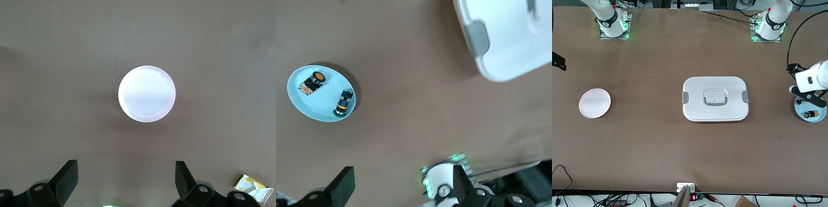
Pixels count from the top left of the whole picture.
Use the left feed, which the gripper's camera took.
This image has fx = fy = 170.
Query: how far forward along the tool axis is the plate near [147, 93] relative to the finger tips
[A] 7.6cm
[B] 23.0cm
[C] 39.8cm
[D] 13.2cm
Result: C
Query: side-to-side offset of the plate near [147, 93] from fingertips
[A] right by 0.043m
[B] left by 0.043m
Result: A
